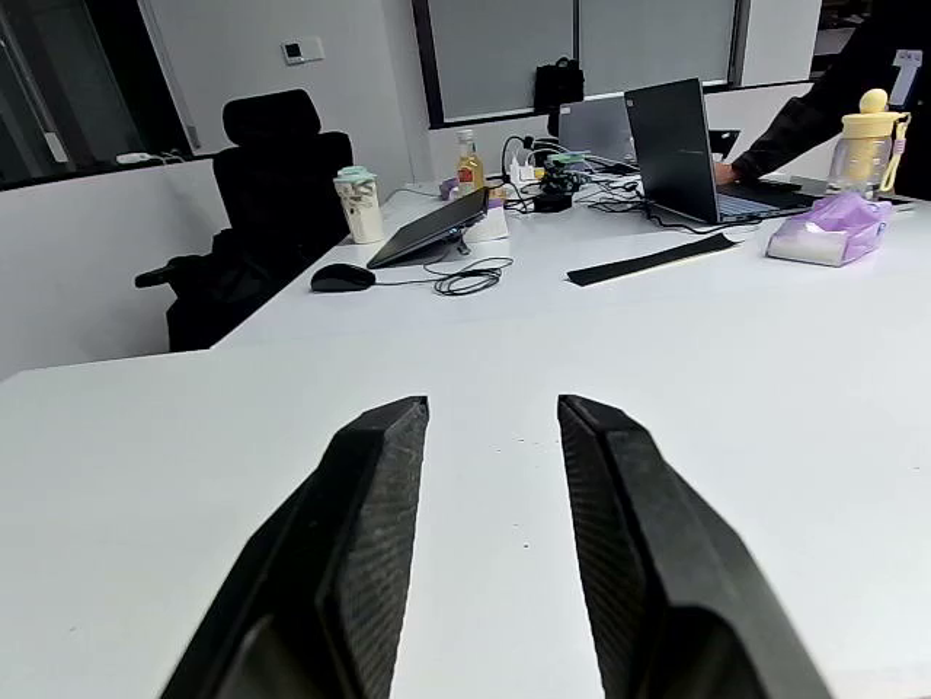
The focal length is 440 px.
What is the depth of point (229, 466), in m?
0.342
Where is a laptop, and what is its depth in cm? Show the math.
Location: (666, 166)
Endpoints: (626, 93), (751, 219)
Apparent span = √((751 - 626)² + (219 - 93)²) = 177 px
Actual span ≈ 33.9 cm
Depth = focal length · actual span / apparent span = 440 · 33.9 / 177 = 84.3 cm
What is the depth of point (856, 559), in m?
0.226
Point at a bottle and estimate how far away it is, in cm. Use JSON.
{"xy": [470, 171], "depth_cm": 100.6}
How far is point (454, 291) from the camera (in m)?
0.636
